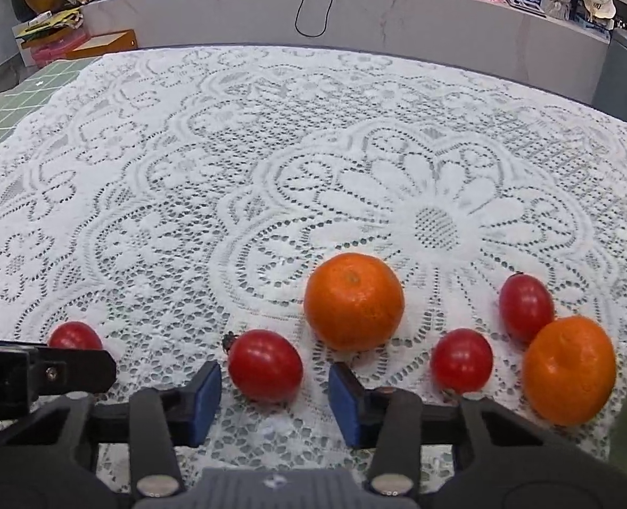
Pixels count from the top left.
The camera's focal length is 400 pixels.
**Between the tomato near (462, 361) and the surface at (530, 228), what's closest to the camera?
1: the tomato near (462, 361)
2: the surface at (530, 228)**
1

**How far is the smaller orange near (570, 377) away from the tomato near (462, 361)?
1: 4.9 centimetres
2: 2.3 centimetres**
1

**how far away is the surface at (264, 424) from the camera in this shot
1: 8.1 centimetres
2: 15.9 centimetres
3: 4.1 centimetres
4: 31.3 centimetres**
2

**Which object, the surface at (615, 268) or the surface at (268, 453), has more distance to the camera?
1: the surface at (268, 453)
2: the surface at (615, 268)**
2

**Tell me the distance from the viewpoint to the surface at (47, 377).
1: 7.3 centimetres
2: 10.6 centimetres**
2

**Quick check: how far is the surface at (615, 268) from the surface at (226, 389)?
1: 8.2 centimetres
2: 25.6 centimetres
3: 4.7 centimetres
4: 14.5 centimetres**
2

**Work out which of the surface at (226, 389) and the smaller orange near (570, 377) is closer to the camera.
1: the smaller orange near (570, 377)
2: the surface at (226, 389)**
1

